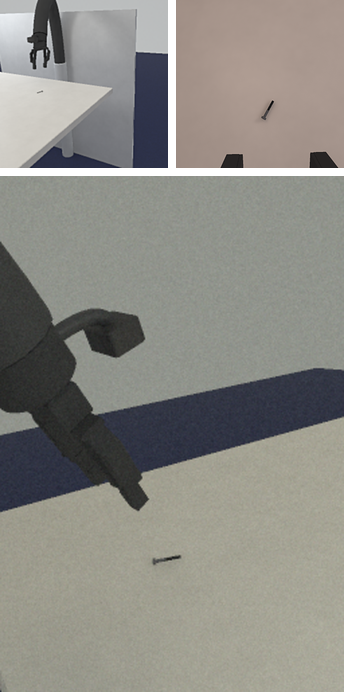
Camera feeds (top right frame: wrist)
In camera coordinates, the bolt seen at 267,110 has a depth of 235mm.
In this photo, of the surface at 272,163 and the surface at 274,1, the more distant one is the surface at 274,1.
The 3D distance between the surface at 274,1 and the bolt seen at 267,110 comes to 219mm.
The scene depth at the surface at 194,22 is 335mm.
The surface at 194,22 lies at a distance from the surface at 255,100 of about 219mm.
